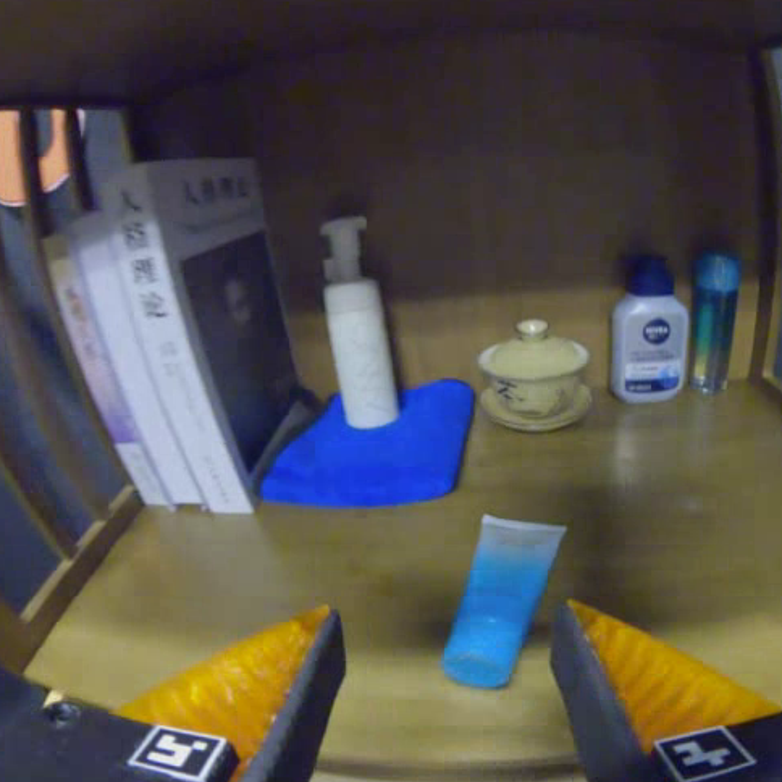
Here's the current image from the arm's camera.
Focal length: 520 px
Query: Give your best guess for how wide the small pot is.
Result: 6.8 centimetres
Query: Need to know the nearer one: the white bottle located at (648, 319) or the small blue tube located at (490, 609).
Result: the small blue tube
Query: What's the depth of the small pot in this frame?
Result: 36.9 centimetres
